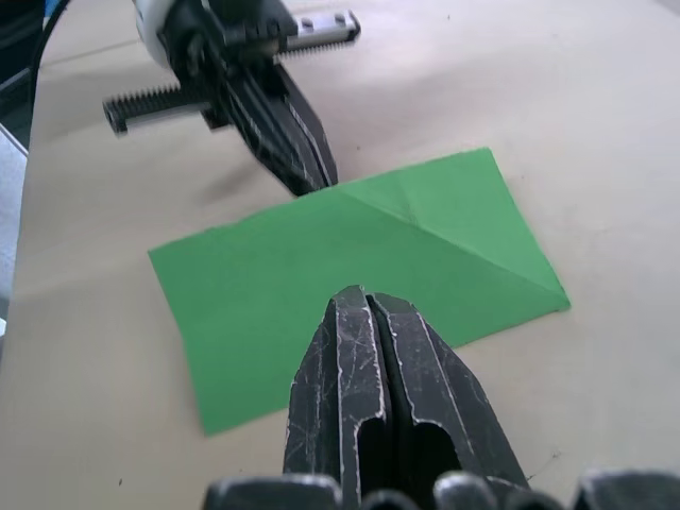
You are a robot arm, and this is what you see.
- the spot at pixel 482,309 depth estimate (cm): 15.1
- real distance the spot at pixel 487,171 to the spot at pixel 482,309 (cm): 6.8
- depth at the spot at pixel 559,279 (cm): 16.0
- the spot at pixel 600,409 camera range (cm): 13.6
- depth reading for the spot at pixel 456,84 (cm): 23.4
